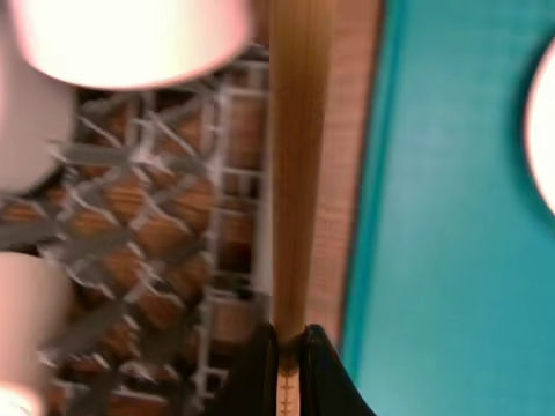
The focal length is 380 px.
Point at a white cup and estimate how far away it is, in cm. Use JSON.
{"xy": [104, 44], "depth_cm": 15.6}
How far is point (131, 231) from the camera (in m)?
0.265
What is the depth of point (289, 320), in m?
0.081
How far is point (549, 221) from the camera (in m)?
0.260
